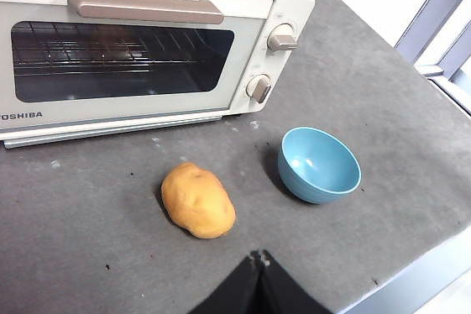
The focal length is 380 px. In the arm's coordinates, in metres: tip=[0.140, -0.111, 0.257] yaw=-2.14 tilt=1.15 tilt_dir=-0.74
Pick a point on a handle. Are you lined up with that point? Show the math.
Handle: pixel (91, 4)
Going straight down, the gripper lands: below the picture
Offset right in the picture ≈ -0.119 m
Offset up in the picture ≈ 0.245 m
Picture right, in the arm's axes = (cos(yaw), sin(yaw)) = (cos(-2.14), sin(-2.14)) = (-0.539, -0.842)
Picture up, in the arm's axes = (-sin(yaw), cos(yaw)) = (0.842, -0.539)
Move = offset right × picture right + offset up × picture up = -0.119 × (-0.539, -0.842) + 0.245 × (0.842, -0.539) = (0.270, -0.032) m
New position = tip + move = (0.140, -0.111) + (0.270, -0.032) = (0.410, -0.143) m
Distance to move = √(0.270² + (-0.032)²) = 0.272 m
Lined up (within 0.02 m)? 0.272 ≥ 0.02, so no
